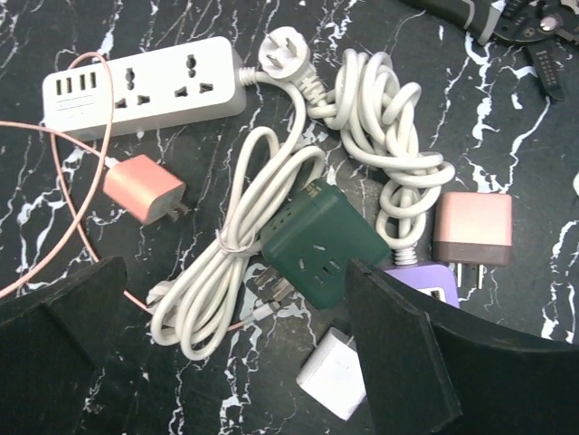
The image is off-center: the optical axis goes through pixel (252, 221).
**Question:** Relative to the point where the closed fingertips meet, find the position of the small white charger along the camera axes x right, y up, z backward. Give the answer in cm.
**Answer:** (6.1, -8.1, -10.7)

